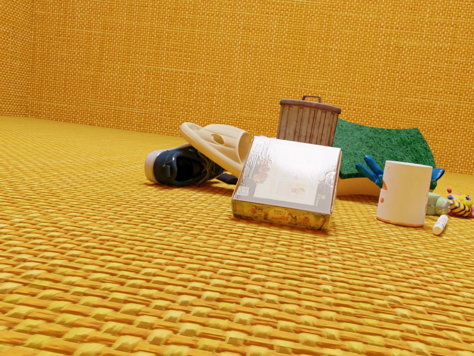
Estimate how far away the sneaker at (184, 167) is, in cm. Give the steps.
Edges: (147, 178), (215, 163)
Real span across the view ≈ 14.5 cm
Span in the image = √((215 - 147)² + (178 - 163)²) = 70 px
Focal length ≈ 450 px
Distance from the camera = focal length × real span / span in the image = 450 × 14.5 / 70 = 93.2 cm
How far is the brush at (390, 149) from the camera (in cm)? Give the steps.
Edges: (333, 146), (423, 136)
Real span across the view ≈ 21.6 cm
Span in the image = √((423 - 333)² + (146 - 136)²) = 91 px
Distance from the camera = focal length × real span / span in the image = 450 × 21.6 / 91 = 106.8 cm
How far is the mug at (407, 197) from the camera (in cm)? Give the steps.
Edges: (409, 163), (400, 225)
Real span across the view ≈ 11.2 cm
Span in the image = √((409 - 400)² + (225 - 163)²) = 63 px
Distance from the camera = focal length × real span / span in the image = 450 × 11.2 / 63 = 80.0 cm
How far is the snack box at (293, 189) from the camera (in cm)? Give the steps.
Edges: (238, 179), (335, 194)
Real span across the view ≈ 15.2 cm
Span in the image = √((335 - 238)² + (194 - 179)²) = 98 px
Distance from the camera = focal length × real span / span in the image = 450 × 15.2 / 98 = 69.8 cm
